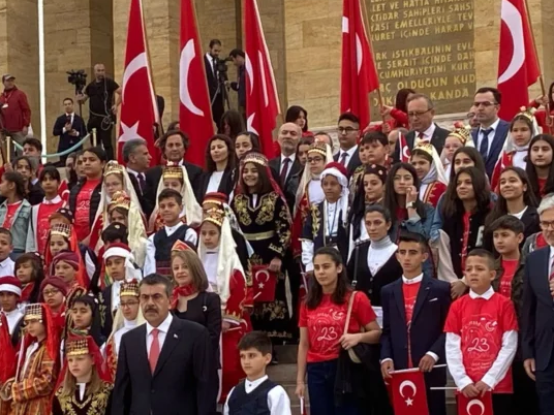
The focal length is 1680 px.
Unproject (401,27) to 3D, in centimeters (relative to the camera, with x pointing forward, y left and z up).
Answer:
(2303, -170, 246)

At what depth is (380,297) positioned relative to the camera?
38.9 ft

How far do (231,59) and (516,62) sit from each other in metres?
5.82

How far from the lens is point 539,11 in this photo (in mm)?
20938

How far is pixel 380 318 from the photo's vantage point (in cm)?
1190

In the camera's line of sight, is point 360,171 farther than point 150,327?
Yes

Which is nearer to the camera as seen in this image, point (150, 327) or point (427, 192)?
point (150, 327)

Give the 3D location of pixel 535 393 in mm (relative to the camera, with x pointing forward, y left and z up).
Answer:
(11230, -1730, -1247)

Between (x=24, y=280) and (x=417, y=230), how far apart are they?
10.1 ft

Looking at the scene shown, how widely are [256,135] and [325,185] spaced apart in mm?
1830

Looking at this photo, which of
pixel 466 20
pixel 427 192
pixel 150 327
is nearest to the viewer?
pixel 150 327

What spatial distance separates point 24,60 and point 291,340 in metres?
13.4

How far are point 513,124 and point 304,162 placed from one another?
1932mm

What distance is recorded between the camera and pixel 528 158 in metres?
12.6

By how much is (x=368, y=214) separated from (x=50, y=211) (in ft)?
12.5

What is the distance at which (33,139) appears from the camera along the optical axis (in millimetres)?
19442

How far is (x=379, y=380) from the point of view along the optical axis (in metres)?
11.6

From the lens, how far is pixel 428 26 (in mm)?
22839

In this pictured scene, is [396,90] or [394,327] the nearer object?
[394,327]

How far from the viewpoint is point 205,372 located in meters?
10.6

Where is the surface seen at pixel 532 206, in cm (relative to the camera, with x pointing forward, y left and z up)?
(1187, -180, 0)

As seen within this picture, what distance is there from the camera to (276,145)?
17857 millimetres

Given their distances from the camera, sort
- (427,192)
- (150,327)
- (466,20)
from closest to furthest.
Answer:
1. (150,327)
2. (427,192)
3. (466,20)
